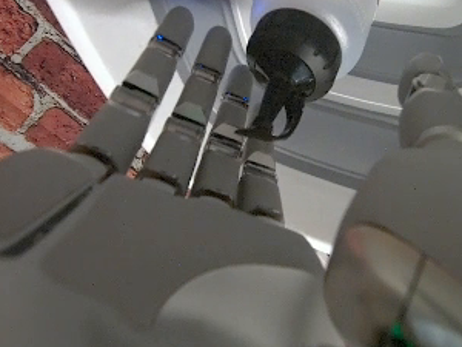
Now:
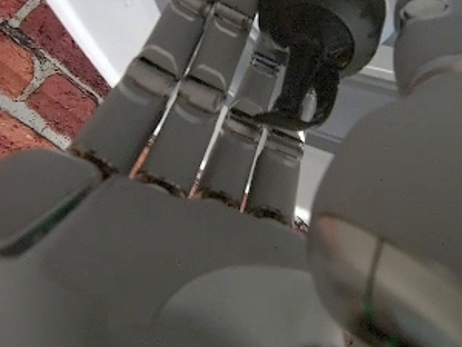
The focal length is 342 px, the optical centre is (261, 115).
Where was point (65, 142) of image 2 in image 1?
hidden
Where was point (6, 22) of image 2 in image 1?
[9, 58]
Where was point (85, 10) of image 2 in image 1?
[106, 50]
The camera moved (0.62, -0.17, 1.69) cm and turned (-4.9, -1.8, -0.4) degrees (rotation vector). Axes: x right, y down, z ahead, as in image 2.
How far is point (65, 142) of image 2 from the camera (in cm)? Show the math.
Same point in image 1: hidden, so can't triangulate
Estimated depth: about 43.2 cm
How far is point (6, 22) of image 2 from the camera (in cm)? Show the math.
Same point in image 1: (9, 58)
Lens distortion: small, but non-square pixels can throw off triangulation
Estimated depth: about 40.2 cm
